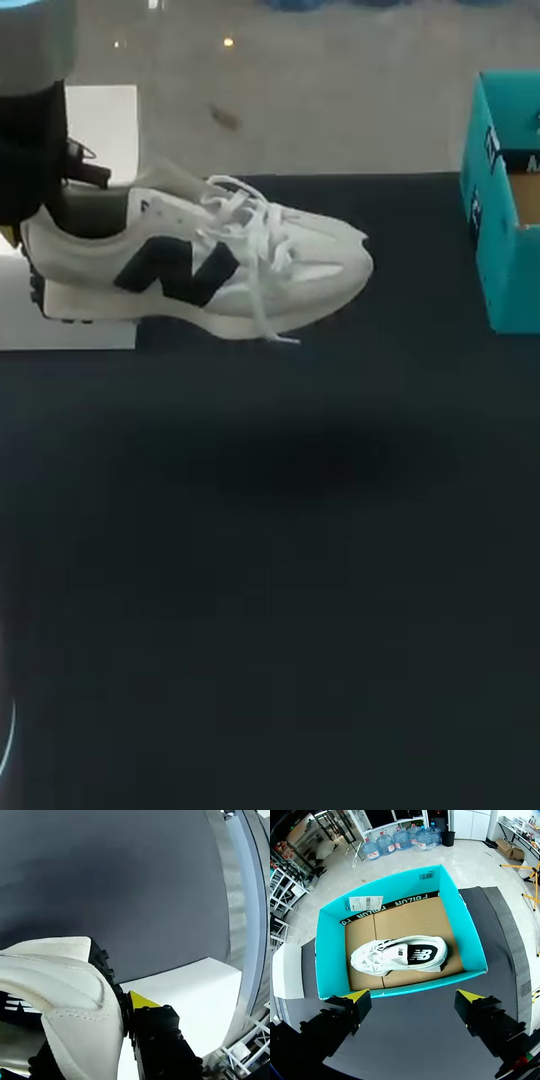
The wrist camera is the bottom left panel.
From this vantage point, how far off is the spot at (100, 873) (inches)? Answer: roughly 12.7 inches
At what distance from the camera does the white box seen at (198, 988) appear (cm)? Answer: roughly 30.6 centimeters
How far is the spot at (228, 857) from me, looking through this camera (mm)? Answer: roughly 419 millimeters
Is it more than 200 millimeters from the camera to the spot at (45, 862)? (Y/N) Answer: Y
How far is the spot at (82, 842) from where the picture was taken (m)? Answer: roughly 0.293 meters
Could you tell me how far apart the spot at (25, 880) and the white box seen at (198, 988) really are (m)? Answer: roughly 0.464 meters
